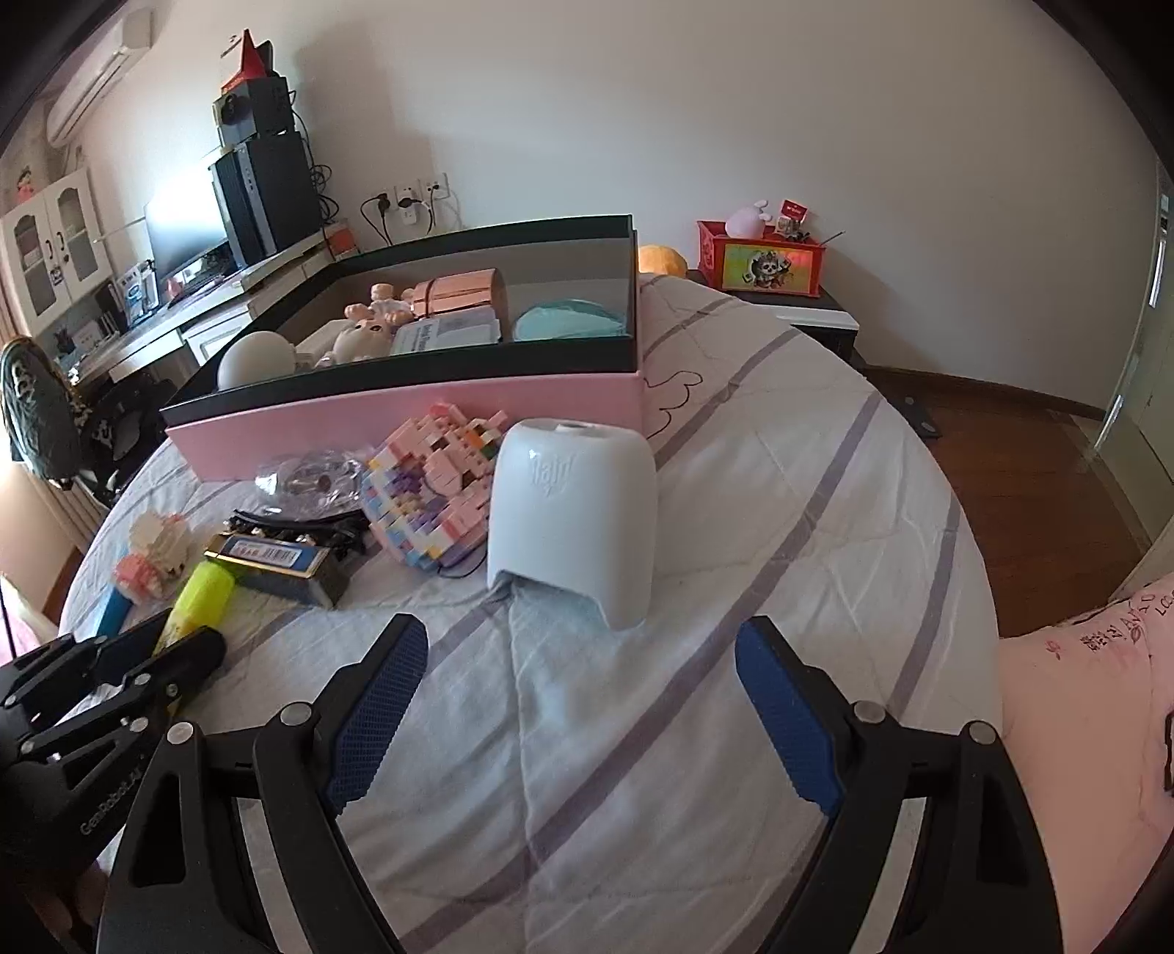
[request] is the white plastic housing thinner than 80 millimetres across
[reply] Yes
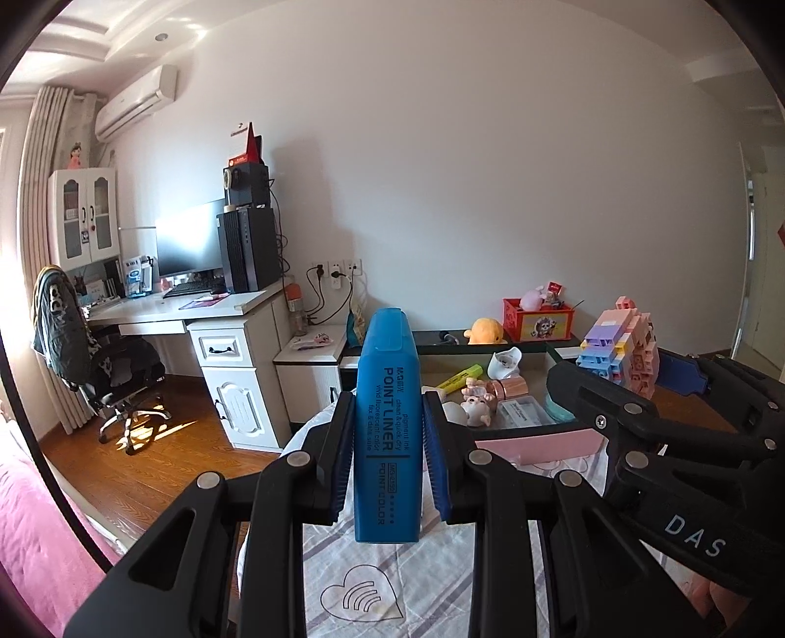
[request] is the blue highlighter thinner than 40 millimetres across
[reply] Yes
